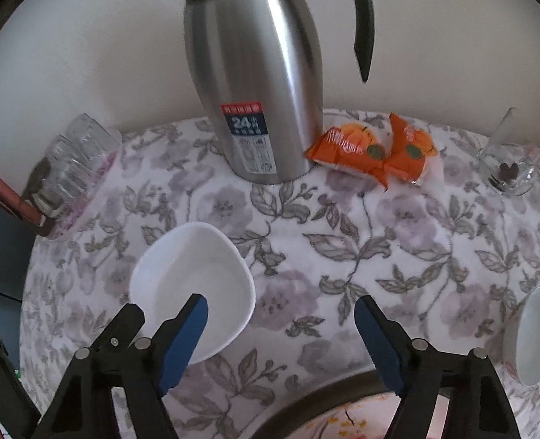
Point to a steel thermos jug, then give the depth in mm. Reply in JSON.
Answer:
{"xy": [252, 82], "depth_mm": 161}

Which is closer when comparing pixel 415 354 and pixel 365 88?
pixel 415 354

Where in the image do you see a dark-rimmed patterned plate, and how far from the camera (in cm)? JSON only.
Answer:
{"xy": [312, 401], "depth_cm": 11.7}

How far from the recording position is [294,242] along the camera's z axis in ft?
0.766

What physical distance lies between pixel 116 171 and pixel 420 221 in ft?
1.553

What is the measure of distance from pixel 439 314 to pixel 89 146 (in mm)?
559

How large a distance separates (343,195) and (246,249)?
0.123 metres

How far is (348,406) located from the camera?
0.376 feet

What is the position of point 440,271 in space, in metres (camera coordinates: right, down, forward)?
(0.181, 0.053, 0.191)

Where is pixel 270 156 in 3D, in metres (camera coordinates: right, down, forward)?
(0.000, -0.065, 0.231)

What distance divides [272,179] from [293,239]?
0.247ft

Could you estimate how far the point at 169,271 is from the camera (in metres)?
0.215

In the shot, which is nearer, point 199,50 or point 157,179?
point 199,50

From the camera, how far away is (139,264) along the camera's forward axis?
18.4 centimetres

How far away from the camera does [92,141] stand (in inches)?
12.01

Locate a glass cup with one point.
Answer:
(507, 164)

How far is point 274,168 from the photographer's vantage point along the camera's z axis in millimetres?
247

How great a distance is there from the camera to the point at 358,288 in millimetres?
203

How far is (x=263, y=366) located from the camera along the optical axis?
0.184 meters

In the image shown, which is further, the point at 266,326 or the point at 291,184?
the point at 291,184
